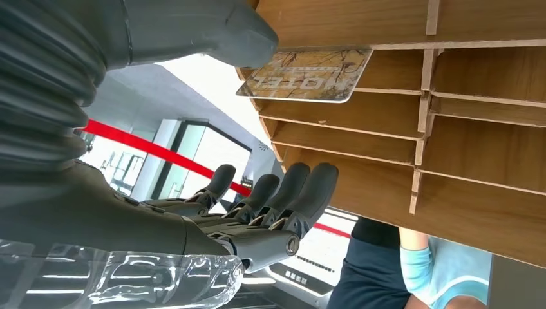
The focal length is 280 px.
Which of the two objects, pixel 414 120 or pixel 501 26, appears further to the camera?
pixel 414 120

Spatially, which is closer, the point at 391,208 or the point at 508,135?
the point at 508,135

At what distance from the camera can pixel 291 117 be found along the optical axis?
169mm

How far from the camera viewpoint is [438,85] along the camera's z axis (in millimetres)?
118

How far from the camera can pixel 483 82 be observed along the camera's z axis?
0.11 meters

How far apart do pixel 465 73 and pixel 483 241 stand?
0.364 ft

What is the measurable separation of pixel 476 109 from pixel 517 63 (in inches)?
0.88

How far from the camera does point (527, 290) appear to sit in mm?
228

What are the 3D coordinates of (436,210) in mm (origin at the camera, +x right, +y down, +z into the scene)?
(110, 35, 184)

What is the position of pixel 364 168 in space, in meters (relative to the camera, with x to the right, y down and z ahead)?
(0.072, 0.008, 0.216)

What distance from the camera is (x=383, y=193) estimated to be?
0.665ft

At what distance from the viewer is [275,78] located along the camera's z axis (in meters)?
0.12

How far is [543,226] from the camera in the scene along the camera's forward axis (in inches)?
6.27

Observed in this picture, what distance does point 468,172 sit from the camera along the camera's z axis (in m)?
0.14

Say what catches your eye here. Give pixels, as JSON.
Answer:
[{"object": "marbled hotel key card", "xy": [308, 75]}]

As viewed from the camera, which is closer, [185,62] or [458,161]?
[458,161]
